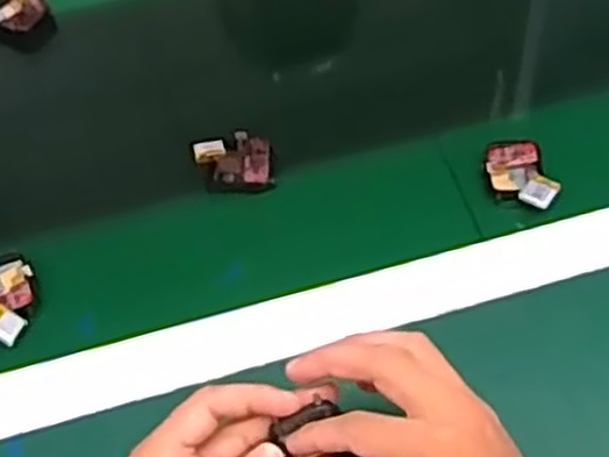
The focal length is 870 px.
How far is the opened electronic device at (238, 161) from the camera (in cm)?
57.8
